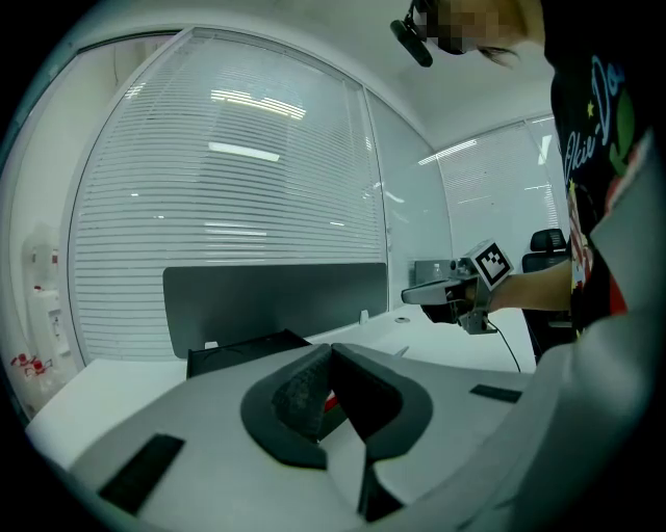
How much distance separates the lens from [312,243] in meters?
0.54

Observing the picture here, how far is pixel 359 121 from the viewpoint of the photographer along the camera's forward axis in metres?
0.74

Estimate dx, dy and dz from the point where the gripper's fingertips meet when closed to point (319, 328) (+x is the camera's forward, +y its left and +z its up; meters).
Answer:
(0.396, 0.046, -0.167)

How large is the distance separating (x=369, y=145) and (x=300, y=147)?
470 millimetres

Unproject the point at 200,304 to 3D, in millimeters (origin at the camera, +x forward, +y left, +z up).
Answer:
(308, 316, -100)

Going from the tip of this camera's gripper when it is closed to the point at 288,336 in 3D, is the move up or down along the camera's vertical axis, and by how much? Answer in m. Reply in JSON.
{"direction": "down", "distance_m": 0.130}

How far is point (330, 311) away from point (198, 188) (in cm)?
56.5

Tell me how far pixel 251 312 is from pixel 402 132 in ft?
5.28

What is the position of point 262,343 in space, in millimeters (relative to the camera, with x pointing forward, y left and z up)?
(322, 158, -184)

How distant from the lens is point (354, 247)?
653 mm

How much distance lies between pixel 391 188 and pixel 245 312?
932mm

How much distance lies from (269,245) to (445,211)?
1.80 meters

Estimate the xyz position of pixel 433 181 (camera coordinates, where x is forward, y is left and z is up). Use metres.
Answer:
(1.288, -1.008, 0.818)

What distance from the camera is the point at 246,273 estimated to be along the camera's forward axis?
377 mm

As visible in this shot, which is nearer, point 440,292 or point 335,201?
point 440,292

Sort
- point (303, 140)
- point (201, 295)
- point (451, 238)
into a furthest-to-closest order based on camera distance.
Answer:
point (451, 238), point (303, 140), point (201, 295)

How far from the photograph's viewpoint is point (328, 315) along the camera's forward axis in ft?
1.72

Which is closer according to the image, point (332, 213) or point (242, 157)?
point (242, 157)

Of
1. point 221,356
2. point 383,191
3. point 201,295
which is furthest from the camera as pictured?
point 383,191

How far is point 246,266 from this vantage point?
378mm

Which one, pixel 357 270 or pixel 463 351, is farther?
pixel 357 270

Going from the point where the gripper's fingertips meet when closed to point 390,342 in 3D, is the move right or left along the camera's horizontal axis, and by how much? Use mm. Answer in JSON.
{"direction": "right", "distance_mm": 178}

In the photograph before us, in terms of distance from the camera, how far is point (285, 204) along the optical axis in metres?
0.49

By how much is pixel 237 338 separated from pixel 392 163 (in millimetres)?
1175

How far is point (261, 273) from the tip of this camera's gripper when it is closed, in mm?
352

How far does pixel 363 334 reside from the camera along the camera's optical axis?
1.708 ft

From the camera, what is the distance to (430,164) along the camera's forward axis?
1.30 meters
